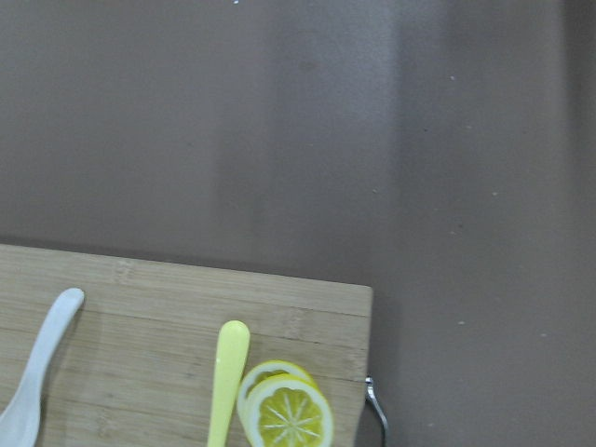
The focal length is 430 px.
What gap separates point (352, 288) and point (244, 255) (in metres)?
0.09

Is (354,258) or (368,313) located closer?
(368,313)

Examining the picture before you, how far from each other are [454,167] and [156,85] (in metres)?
0.25

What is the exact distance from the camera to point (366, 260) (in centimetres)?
32.1

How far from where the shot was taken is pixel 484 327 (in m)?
0.31

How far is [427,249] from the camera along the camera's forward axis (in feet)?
1.04

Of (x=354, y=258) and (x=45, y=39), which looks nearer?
(x=354, y=258)

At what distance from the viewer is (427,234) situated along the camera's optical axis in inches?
12.49

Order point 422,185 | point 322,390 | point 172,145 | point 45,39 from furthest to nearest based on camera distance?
1. point 45,39
2. point 172,145
3. point 422,185
4. point 322,390

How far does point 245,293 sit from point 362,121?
0.517 feet

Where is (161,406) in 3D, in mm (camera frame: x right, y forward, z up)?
(-100, 313, -134)

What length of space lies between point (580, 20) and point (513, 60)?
57mm

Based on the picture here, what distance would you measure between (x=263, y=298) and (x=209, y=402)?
0.273ft

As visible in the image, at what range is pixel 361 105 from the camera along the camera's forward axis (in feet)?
1.09

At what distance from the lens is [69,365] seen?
0.33m

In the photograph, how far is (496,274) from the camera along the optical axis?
30.9cm

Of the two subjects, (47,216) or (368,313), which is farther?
(47,216)

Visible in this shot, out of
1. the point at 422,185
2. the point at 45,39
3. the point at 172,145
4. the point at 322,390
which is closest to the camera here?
the point at 322,390

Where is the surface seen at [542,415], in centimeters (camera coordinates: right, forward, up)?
(16.8, 29.7, -13.4)

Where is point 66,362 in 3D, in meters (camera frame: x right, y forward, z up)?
(-0.176, 0.326, -0.107)

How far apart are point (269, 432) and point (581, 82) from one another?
13.08 inches

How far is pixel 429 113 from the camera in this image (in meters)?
0.33

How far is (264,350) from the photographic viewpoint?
307 mm
